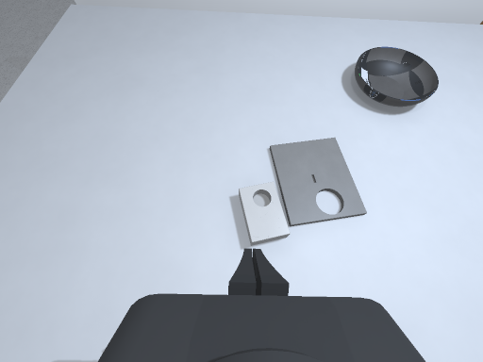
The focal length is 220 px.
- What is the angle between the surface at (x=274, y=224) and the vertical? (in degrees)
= 90
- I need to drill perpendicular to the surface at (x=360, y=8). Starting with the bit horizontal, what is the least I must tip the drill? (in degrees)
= 0
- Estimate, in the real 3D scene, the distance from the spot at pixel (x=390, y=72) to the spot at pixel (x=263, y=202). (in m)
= 0.410
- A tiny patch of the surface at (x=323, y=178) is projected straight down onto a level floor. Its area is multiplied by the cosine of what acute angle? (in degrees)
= 0
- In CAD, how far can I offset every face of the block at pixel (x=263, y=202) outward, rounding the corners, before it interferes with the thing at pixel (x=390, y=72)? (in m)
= 0.261
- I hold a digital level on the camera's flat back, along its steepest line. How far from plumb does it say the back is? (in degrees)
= 64
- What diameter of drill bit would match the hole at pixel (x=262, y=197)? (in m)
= 0.027
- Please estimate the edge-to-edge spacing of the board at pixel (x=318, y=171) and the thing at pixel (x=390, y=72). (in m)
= 0.113
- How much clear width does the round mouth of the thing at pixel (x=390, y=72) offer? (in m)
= 0.146
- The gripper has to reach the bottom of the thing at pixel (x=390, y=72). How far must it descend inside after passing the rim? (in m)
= 0.039
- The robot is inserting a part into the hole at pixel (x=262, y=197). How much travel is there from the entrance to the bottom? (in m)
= 0.017
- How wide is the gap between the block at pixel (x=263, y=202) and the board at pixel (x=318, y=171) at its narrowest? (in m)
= 0.010
